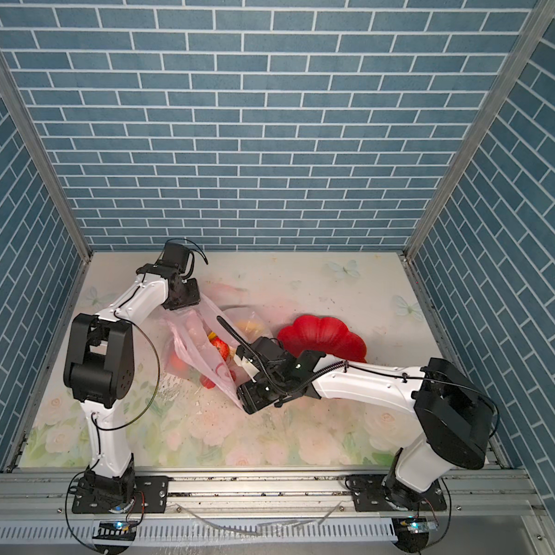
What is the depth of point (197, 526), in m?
0.72
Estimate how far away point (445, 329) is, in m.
1.08
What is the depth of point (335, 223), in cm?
117.5
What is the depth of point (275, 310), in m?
1.08
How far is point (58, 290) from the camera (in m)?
1.09
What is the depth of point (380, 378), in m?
0.53
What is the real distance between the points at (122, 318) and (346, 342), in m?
0.65
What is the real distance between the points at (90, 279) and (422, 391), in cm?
103.8
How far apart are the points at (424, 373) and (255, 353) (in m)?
0.29
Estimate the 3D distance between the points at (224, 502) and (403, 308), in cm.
76.9
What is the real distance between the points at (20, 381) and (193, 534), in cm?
57.3
